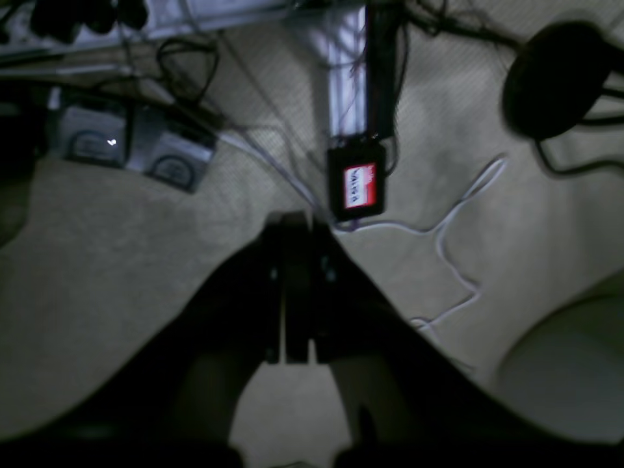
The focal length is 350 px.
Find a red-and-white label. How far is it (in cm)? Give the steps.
Location: (361, 189)
Endpoints: (359, 166), (360, 206)
Span in the image = √((360 - 359)² + (206 - 166)²) = 40 px
Physical span ≈ 6.9 cm
Depth = focal length · physical span / span in the image = 350 · 6.9 / 40 = 60.4 cm
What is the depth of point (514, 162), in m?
0.73
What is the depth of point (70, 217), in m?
0.58
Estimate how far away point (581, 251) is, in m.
0.89
